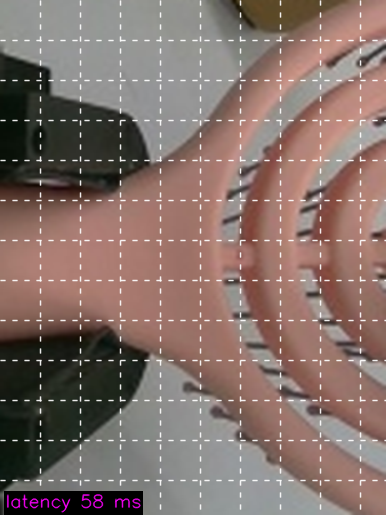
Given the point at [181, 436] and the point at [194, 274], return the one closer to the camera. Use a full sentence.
The nearer to the camera, of the point at [181, 436] and the point at [194, 274], is the point at [194, 274].

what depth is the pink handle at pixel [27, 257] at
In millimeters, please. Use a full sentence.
The pink handle at pixel [27, 257] has a depth from the camera of 80 millimetres.

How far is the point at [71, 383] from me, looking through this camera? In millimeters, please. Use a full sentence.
The camera sees the point at [71, 383] at a depth of 77 millimetres.

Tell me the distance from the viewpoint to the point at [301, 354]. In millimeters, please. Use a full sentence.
In camera coordinates, the point at [301, 354] has a depth of 81 millimetres.

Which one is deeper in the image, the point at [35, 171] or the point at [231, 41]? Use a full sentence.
Of the two, the point at [231, 41] and the point at [35, 171], the farther is the point at [231, 41].

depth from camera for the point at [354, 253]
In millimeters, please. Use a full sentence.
From the viewpoint of this photo, the point at [354, 253] is 83 millimetres away.

